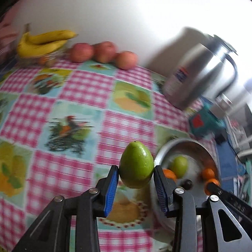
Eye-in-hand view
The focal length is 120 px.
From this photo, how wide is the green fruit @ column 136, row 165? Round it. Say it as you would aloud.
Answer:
three centimetres
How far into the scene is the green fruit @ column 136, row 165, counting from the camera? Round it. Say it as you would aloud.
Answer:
ten centimetres
